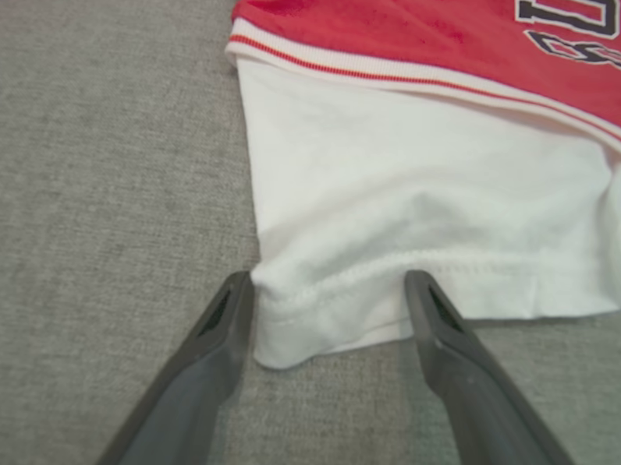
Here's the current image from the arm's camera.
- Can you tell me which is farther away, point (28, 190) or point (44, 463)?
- point (28, 190)
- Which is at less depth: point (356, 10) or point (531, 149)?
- point (531, 149)
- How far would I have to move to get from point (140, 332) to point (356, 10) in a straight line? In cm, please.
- 13.9 cm
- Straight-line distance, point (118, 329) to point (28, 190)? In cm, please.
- 4.9 cm
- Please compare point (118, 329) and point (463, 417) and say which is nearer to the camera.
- point (463, 417)
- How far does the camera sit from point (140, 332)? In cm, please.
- 9.2 cm
